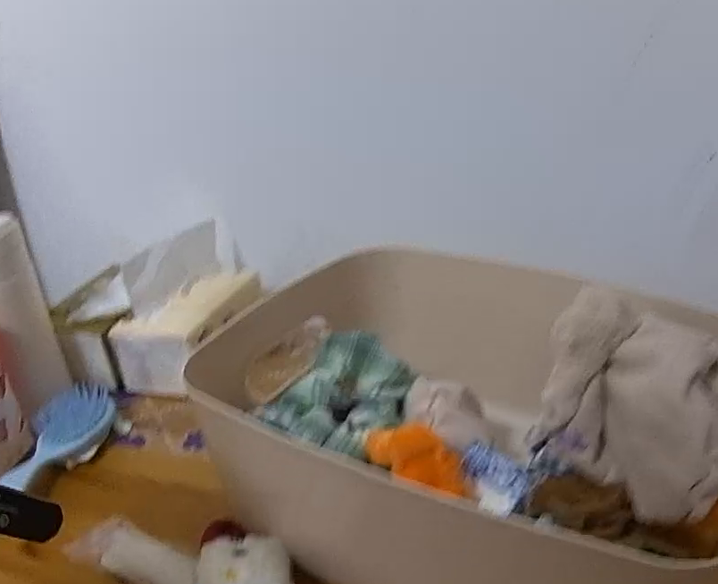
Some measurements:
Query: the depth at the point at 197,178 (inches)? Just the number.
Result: 22.0
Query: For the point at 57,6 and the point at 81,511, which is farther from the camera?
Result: point at 57,6
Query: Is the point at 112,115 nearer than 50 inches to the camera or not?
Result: yes
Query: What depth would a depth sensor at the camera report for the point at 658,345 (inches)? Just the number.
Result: 9.6
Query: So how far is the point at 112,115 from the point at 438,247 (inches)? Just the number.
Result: 12.3
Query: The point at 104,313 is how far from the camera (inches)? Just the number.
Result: 20.1
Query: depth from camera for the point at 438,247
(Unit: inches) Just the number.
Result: 20.0
